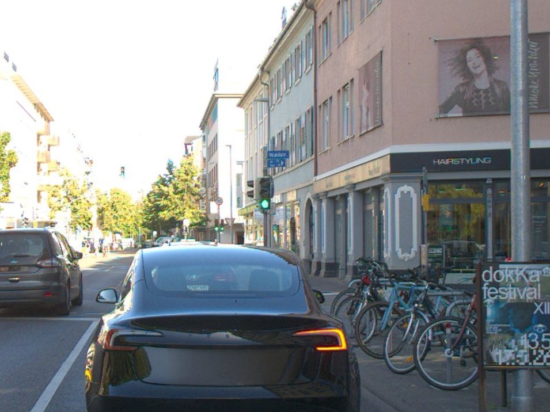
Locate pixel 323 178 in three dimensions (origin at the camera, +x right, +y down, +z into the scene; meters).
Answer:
(1.95, -1.07, 37.69)

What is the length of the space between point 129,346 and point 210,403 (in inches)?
23.7

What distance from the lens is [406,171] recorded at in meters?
27.2

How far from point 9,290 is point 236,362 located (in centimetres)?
1259

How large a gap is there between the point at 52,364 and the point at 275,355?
626cm

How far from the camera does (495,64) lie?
26.7 meters

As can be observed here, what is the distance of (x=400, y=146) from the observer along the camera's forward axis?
27.2 m

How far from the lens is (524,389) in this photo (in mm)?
8078

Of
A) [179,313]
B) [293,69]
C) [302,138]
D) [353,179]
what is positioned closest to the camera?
[179,313]

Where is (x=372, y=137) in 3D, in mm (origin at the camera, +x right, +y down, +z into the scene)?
(3054, -2025, 29657)

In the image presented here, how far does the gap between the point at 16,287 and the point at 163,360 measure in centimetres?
1235

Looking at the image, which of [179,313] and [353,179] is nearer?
[179,313]

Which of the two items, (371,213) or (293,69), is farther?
(293,69)

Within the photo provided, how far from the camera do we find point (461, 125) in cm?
2691

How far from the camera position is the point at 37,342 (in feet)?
44.5

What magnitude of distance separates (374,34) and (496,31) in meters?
4.24

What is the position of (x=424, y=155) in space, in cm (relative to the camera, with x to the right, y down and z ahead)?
(421, -137, 2700)

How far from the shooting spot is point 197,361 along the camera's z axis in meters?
5.55

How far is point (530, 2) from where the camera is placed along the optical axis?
8.21 m

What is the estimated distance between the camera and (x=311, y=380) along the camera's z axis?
554cm

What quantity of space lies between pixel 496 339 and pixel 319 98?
31.3 m

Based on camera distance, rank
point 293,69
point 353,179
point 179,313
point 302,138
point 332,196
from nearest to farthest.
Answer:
point 179,313 → point 353,179 → point 332,196 → point 302,138 → point 293,69

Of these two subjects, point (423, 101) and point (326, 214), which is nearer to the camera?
point (423, 101)
